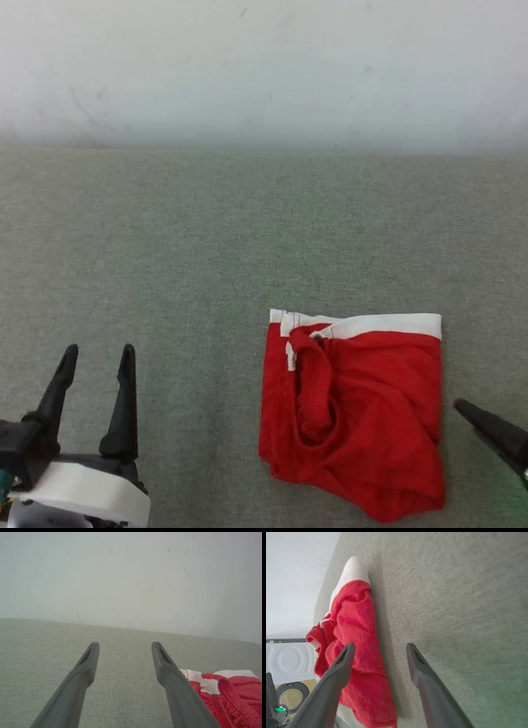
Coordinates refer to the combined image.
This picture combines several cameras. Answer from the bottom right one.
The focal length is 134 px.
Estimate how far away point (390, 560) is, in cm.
13.0
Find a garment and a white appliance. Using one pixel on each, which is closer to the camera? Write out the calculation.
Garment: pixel (354, 627), depth: about 13.6 cm
White appliance: pixel (279, 663), depth: about 141.9 cm
Compare the depths: 13.6 < 141.9
Closer: garment
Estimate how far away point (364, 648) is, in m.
0.130
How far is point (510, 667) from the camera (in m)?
0.064
